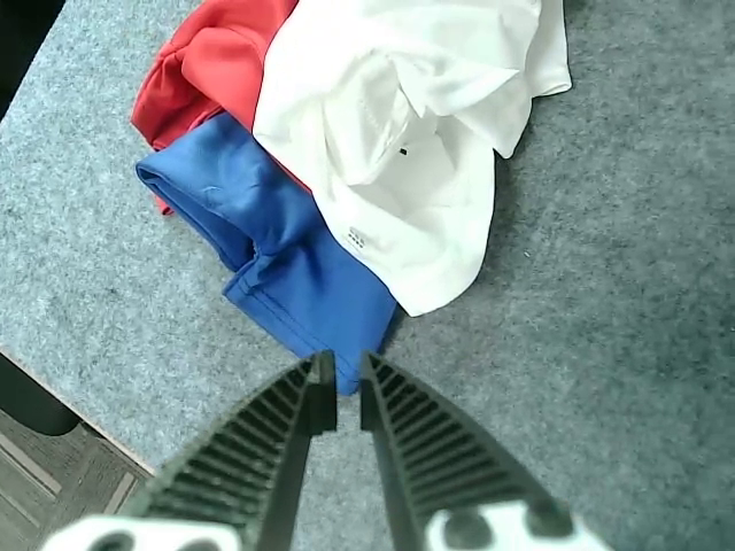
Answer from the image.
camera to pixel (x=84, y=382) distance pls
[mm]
339
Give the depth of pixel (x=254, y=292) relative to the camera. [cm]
30.5
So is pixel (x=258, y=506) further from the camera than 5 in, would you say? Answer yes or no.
no
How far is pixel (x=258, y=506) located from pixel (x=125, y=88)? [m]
0.360
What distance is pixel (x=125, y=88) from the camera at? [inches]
14.3
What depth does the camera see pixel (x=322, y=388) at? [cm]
11.7
